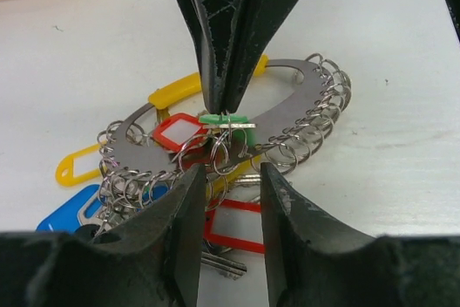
The blue tag at [63, 220] sits on which side of the fingers, left or right? Tell me briefly. To bring the tool in line with the blue tag at [63, 220], nudge it left.
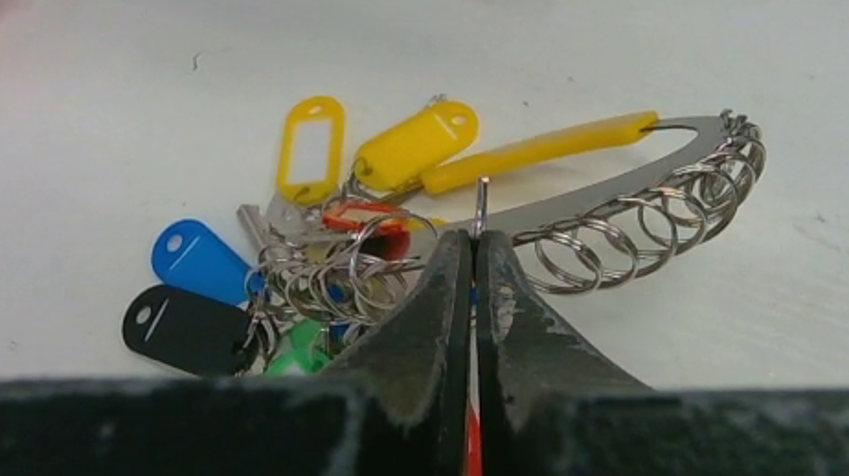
The blue tag at [192, 260] sits on which side of the fingers, left or right? Tell me briefly. To bring the tool in line with the blue tag at [192, 260], nudge it left.
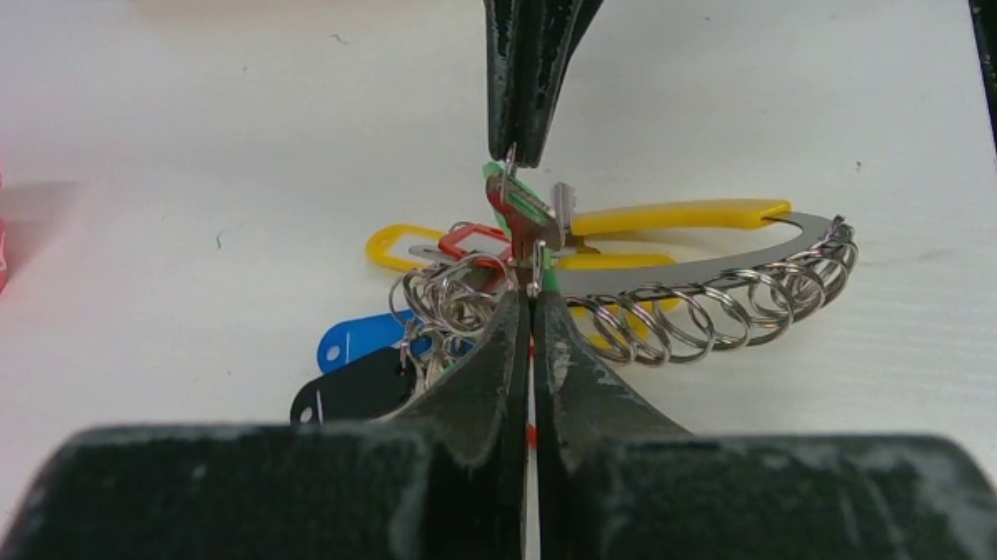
The black tag at [364, 389] sits on which side of the fingers, left or right? Tell me briefly. To bring the tool in line with the black tag at [364, 389], nudge it left.
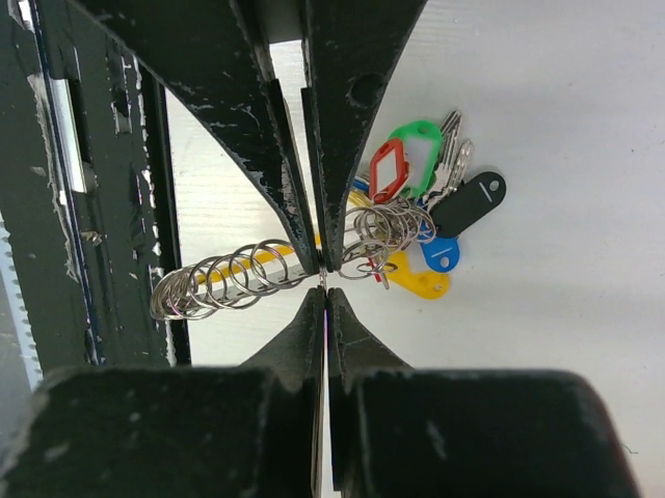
The blue tag at [442, 251] sits on which side of the fingers, left or right? Tell me briefly. To bring the tool in line with the blue tag at [442, 251], nudge it right.
